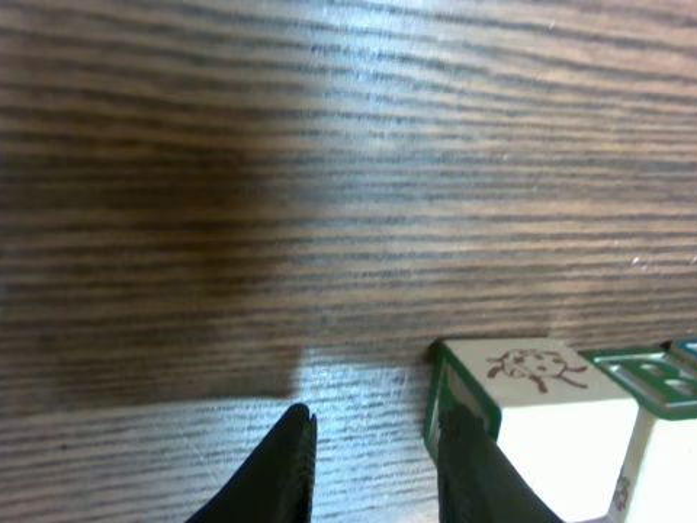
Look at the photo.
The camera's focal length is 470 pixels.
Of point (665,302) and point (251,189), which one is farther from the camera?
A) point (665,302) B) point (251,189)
A)
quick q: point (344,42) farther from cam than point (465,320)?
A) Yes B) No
B)
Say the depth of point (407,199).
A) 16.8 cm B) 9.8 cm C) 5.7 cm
B)
